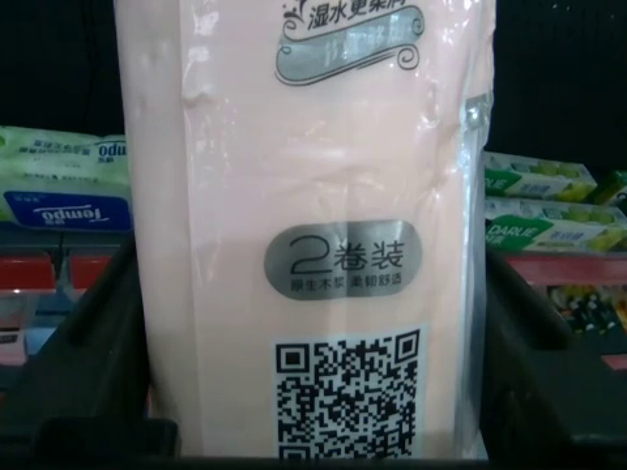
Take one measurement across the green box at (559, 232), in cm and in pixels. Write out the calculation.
Physical size ≈ 6.0 cm
Edge pixels: (558, 251), (561, 202)
Size in the image = √((561 - 558)² + (251 - 202)²) = 49 px
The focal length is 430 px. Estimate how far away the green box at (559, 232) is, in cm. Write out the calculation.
Distance from the camera = focal length · physical size / size in the image = 430 · 6.0 / 49 = 52.7 cm
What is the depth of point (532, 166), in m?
0.542
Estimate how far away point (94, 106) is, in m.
0.526
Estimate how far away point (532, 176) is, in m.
0.534
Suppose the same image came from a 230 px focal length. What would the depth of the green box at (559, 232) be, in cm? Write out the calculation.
Distance from the camera = focal length · physical size / size in the image = 230 · 6.0 / 49 = 28.2 cm
